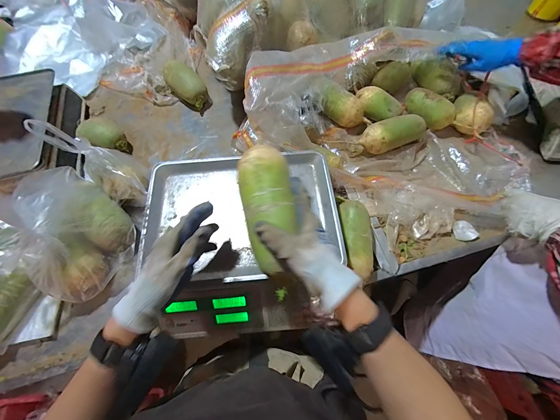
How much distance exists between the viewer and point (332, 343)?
281 millimetres

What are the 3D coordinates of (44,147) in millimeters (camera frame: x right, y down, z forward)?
(-514, -136, 552)

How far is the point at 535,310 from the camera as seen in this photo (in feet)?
1.410

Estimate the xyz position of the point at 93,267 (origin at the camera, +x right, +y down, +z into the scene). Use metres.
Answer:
(-0.357, 0.111, 0.484)

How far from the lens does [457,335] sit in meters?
0.592

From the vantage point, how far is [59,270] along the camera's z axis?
0.446m

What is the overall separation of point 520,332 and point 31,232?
85.4cm

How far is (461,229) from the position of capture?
1.834 ft

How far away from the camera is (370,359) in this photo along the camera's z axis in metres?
0.275

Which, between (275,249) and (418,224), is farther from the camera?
(418,224)

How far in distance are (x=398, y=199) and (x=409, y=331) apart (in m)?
0.465

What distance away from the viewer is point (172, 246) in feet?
0.996

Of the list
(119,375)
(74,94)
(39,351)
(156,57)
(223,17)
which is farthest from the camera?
(156,57)

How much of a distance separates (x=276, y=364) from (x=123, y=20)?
44.50 inches

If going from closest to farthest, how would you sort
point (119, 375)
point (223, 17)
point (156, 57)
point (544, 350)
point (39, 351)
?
point (119, 375) → point (544, 350) → point (39, 351) → point (223, 17) → point (156, 57)

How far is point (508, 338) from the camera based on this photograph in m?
0.474

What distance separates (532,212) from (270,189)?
0.426 m

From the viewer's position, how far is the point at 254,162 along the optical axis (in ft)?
1.194

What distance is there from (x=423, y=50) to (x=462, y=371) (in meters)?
1.261

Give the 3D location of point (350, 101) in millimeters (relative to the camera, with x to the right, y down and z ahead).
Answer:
(175, -271, 630)

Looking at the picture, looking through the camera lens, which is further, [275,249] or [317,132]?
[317,132]

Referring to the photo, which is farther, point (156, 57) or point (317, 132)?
point (156, 57)

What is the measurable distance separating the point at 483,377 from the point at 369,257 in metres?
1.071
